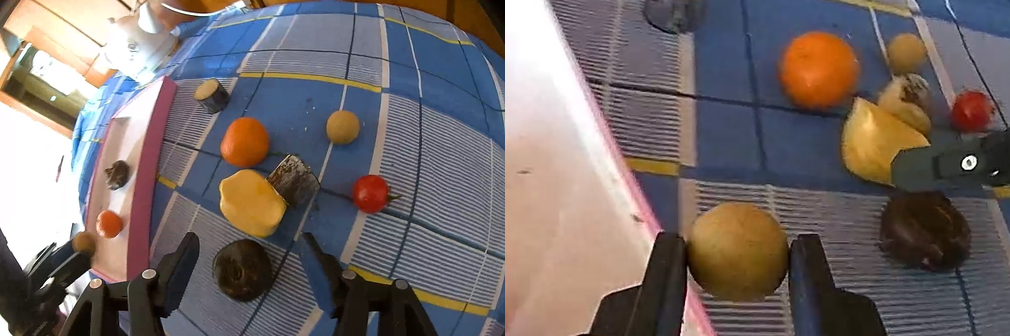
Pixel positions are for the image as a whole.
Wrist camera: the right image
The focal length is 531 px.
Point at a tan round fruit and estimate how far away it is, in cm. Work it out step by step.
Position in the image: (737, 252)
Edge pixels: (738, 201), (738, 302)
Size in pixels = 302 - 201 = 101 px
Real size ~ 2.2 cm
Depth = focal length * real size / size in pixels = 531 * 2.2 / 101 = 11.6 cm
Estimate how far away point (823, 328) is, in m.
0.080
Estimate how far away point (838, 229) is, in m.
0.236
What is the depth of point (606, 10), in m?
0.294
